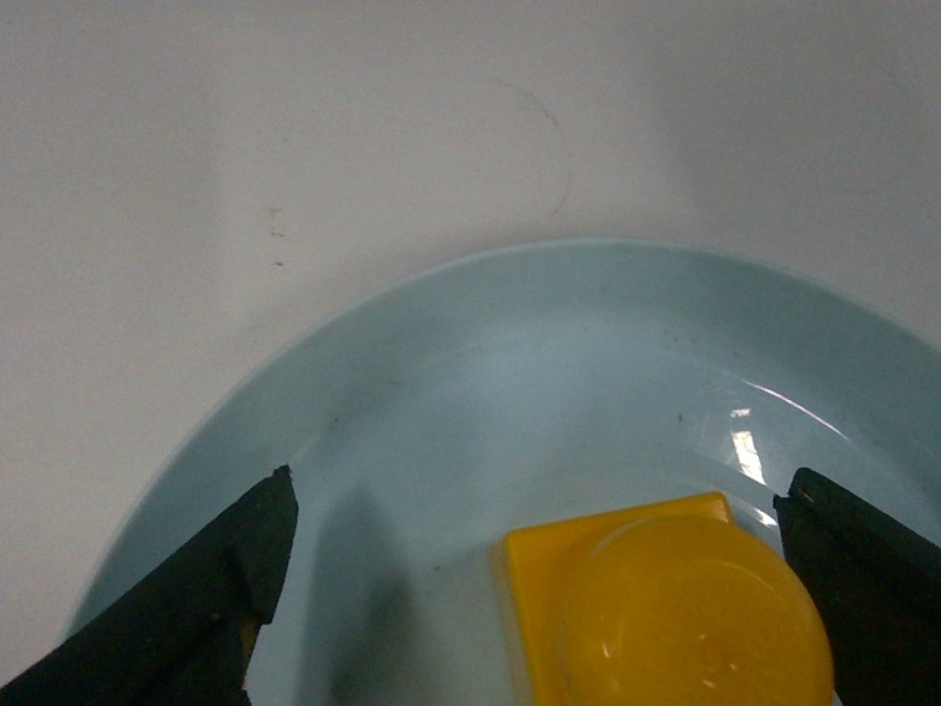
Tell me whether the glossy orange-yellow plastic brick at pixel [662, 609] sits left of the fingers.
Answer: No.
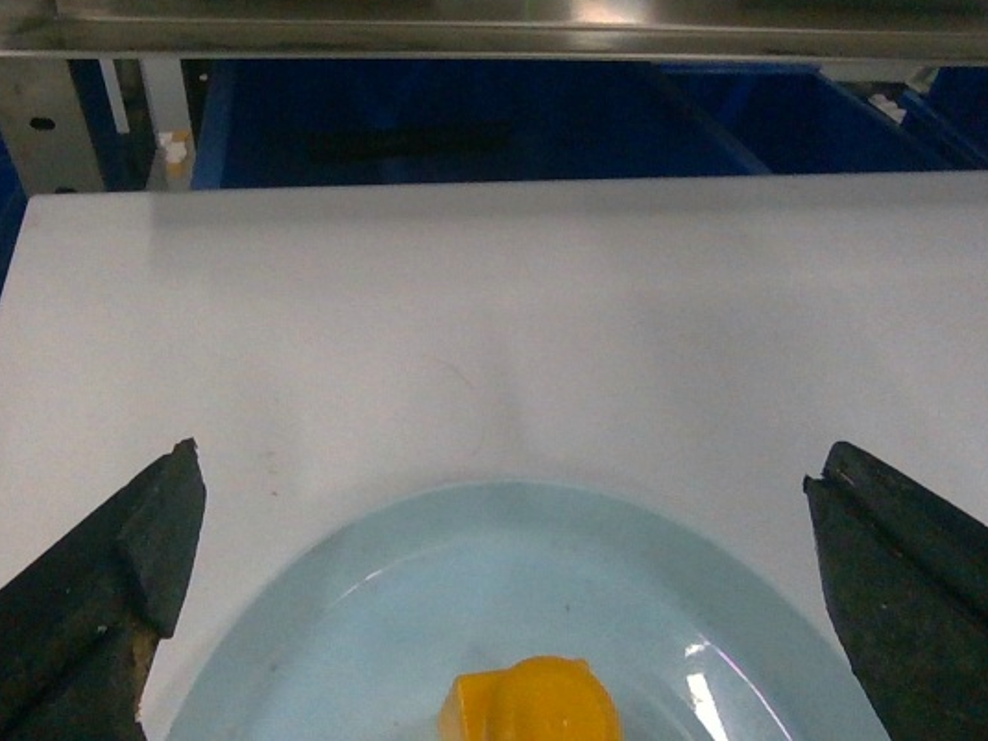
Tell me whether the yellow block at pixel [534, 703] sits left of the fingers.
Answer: No.
